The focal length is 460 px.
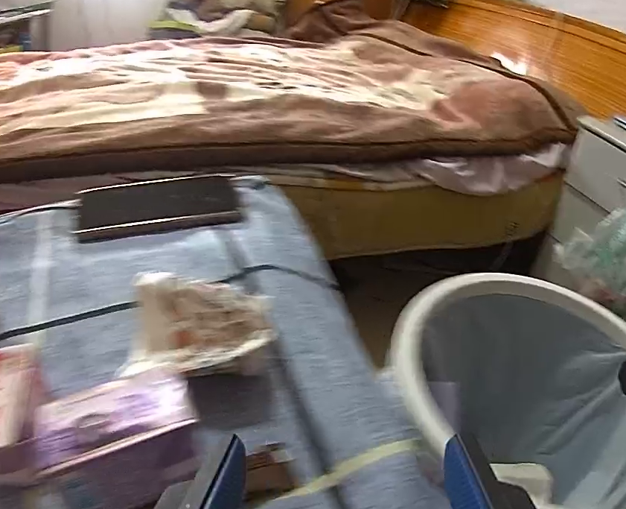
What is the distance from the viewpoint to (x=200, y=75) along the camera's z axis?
1249mm

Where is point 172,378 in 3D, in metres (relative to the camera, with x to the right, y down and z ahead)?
(-0.066, 0.056, 0.202)

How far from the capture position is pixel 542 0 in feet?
4.665

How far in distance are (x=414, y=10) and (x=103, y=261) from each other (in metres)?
2.124

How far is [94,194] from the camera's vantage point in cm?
41.3

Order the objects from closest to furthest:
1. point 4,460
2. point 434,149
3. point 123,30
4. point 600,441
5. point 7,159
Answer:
point 4,460 < point 600,441 < point 7,159 < point 434,149 < point 123,30

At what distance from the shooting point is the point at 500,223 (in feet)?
3.160

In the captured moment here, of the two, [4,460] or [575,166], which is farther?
[575,166]

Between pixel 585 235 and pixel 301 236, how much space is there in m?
0.703

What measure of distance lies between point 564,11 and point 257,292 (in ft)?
5.522

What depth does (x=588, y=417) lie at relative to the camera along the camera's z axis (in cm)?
34.1

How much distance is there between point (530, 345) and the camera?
0.379 metres

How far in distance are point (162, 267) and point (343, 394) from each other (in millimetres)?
175

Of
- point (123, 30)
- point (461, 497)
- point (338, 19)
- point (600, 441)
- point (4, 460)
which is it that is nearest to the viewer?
point (461, 497)

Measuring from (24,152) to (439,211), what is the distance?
30.40 inches

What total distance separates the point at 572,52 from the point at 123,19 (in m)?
2.361

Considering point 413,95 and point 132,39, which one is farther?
point 132,39

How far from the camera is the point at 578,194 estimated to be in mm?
892

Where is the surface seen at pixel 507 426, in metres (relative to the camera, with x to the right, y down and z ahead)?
(0.187, 0.161, 0.389)

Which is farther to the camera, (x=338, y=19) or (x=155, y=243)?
(x=338, y=19)

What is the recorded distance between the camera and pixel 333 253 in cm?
87.2

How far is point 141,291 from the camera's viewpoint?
26.1 centimetres

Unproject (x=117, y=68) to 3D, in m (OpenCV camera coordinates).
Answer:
(-0.611, -0.600, 1.272)
